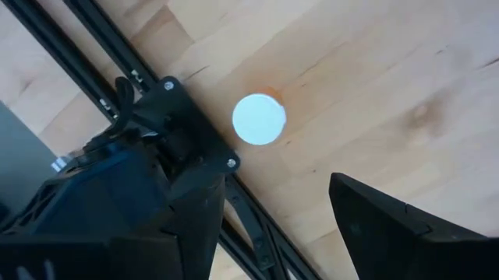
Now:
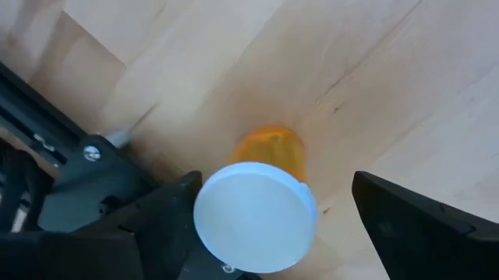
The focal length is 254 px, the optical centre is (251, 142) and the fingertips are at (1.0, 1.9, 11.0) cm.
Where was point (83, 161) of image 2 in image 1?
[161, 89]
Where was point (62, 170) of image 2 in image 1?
[146, 93]
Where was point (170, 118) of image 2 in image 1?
[211, 77]
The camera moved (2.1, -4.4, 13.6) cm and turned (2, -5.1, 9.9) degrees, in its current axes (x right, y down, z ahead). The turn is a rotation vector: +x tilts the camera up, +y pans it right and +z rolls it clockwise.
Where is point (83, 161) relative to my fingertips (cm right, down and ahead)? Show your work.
In image 1: (161, 89)
Lens distortion: small
Without the rotation = (161, 89) rotated by (-2, 5.1, -9.9) degrees = (179, 113)
Parallax in x = 179 - 83 = 96 px
Pixels from centre = 179 - 251 = -72 px
Depth = (focal length * move right - pixels from centre * move ahead) / parallax = (254 * 2.1 - (-72) * 13.6) / 96 = (533.4 - (-979.2)) / 96 = 1512.6 / 96 = 15.8 cm
Right of the camera = (x - centre x) * depth / focal length = (83 - 251) * 15.8 / 254 = -10.5 cm
Down from the camera = (y - centre y) * depth / focal length = (161 - 142) * 15.8 / 254 = 1.2 cm
Offset = (right, down, depth) - fingertips = (-10.5, 1.2, 15.8) - (1.0, 1.9, 11.0) = (-11.5, -0.7, 4.8) cm
Between the fingers? no
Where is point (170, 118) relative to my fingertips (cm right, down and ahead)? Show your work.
In image 1: (211, 77)
Lens distortion: small
Without the rotation = (211, 77) rotated by (-2, 5.1, -9.9) degrees = (224, 93)
Parallax in x = 224 - 170 = 54 px
Pixels from centre = 224 - 251 = -27 px
Depth = (focal length * move right - pixels from centre * move ahead) / parallax = (254 * 2.1 - (-27) * 13.6) / 54 = (533.4 - (-367.2)) / 54 = 900.6 / 54 = 16.7 cm
Right of the camera = (x - centre x) * depth / focal length = (170 - 251) * 16.7 / 254 = -5.3 cm
Down from the camera = (y - centre y) * depth / focal length = (118 - 142) * 16.7 / 254 = -1.6 cm
Offset = (right, down, depth) - fingertips = (-5.3, -1.6, 16.7) - (1.0, 1.9, 11.0) = (-6.3, -3.5, 5.7) cm
Between the fingers? no
